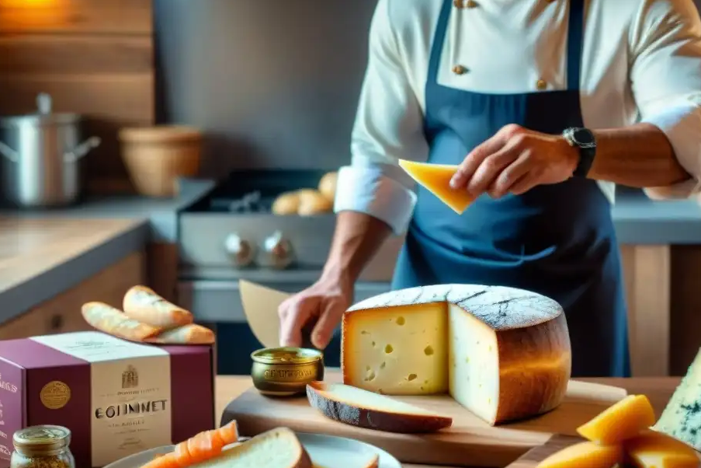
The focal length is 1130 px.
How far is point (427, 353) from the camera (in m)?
1.532
